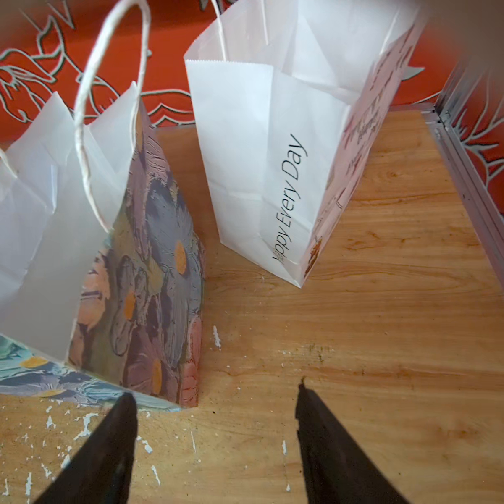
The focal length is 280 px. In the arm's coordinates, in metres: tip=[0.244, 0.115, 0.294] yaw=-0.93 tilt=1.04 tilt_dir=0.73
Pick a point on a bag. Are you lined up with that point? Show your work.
Bag: at (292, 100)
Where the gripper would land, going straight down: (253, 430)
Gap right in the picture ≈ 0.051 m
Gap up in the picture ≈ 0.195 m
Picture right, in the arm's axes = (cos(yaw), sin(yaw)) = (cos(-0.93), sin(-0.93)) = (0.598, -0.802)
Picture up, in the arm's axes = (-sin(yaw), cos(yaw)) = (0.802, 0.598)
Move = gap right * picture right + gap up * picture up = 0.051 * (0.598, -0.802) + 0.195 * (0.802, 0.598) = (0.187, 0.076) m
Target = tip + move = (0.244, 0.115) + (0.187, 0.076) = (0.431, 0.191) m
Length of the move = sqrt(0.187^2 + 0.076^2) = 0.202 m
Lined up (within 0.02 m)? 0.202 >= 0.02, so no
